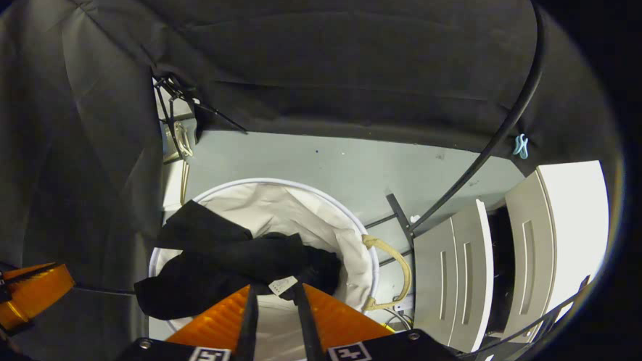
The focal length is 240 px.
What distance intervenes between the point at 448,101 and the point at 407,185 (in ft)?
1.45

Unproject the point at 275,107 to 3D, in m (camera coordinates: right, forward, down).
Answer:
(-0.182, 0.918, -0.350)

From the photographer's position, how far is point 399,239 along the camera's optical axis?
85.3 centimetres

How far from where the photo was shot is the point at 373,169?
99.7 centimetres

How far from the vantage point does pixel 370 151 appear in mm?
1035

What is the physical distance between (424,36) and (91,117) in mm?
1148

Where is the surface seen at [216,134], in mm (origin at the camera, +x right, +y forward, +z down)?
(-499, 1018, -259)

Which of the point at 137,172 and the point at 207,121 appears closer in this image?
the point at 137,172

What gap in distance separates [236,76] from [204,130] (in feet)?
1.36

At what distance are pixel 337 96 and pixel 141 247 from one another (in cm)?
106.5

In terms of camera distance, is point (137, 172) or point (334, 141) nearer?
point (137, 172)

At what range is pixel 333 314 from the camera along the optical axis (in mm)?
105

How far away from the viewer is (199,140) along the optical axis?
0.99 metres

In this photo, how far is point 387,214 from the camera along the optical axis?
904 mm

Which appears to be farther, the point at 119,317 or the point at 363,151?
the point at 363,151

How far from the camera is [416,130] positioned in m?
0.96

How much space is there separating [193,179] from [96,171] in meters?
0.43

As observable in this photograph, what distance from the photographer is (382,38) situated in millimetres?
559

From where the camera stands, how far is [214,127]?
0.99 m

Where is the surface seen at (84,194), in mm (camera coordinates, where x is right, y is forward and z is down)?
(-765, 456, 54)
